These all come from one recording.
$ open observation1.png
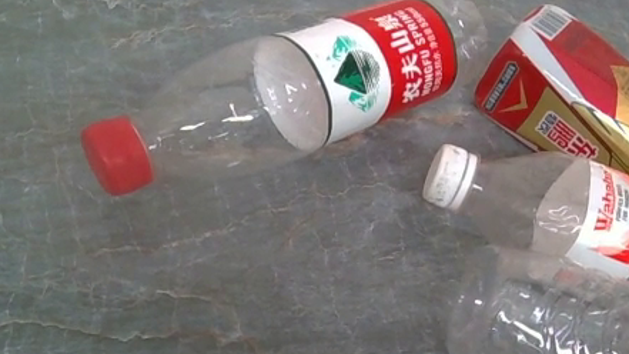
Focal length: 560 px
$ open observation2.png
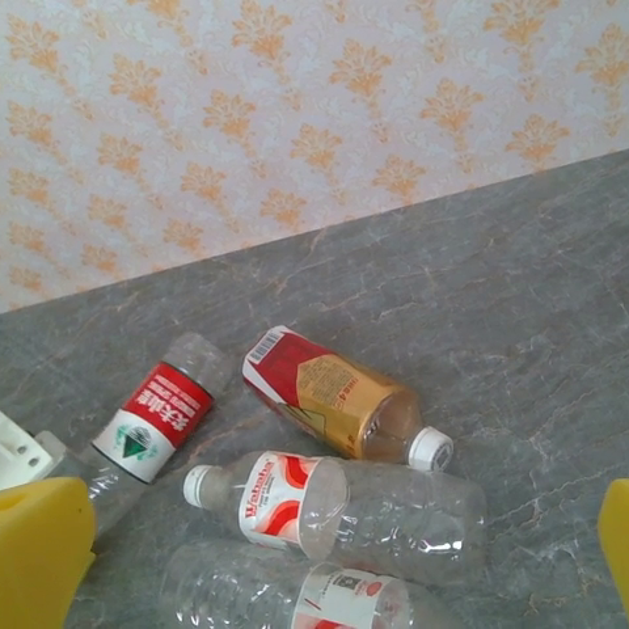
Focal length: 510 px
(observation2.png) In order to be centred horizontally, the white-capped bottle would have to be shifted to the right.
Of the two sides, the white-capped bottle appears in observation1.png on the right.
